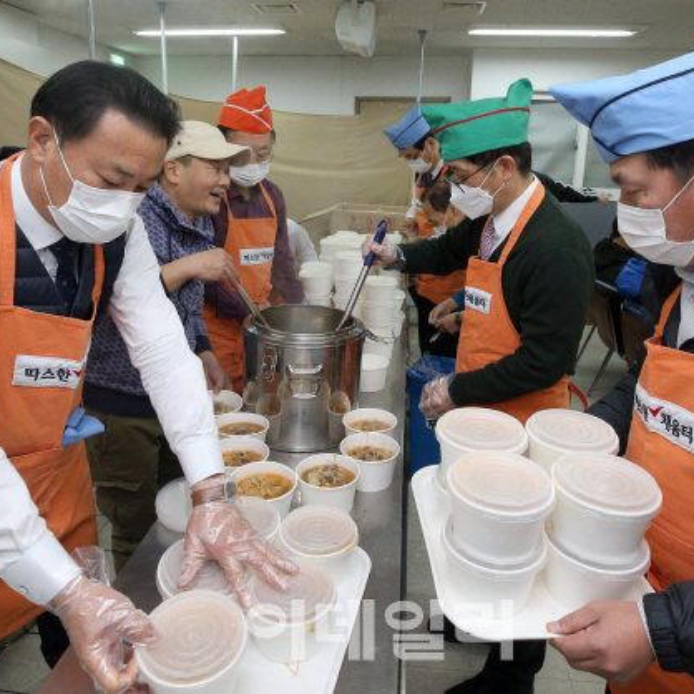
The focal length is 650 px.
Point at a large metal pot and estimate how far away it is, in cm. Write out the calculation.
Location: (303, 374)
Opposite edges: (299, 450), (304, 306)
Size in the image = sqrt((304 - 299)^2 + (450 - 306)^2) = 144 px
Physical size ≈ 31.0 cm
Depth = focal length * physical size / size in the image = 650 * 31.0 / 144 = 139.9 cm
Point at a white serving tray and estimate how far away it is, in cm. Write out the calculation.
Location: (474, 618)
Opposite edges: (412, 483), (557, 636)
Size in the image = sqrt((557 - 412)^2 + (636 - 483)^2) = 211 px
Physical size ≈ 28.0 cm
Depth = focal length * physical size / size in the image = 650 * 28.0 / 211 = 86.3 cm
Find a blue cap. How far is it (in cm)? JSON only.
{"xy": [679, 95], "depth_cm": 82.2}
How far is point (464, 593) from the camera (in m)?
0.868
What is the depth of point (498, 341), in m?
1.567
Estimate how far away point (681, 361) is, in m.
0.906
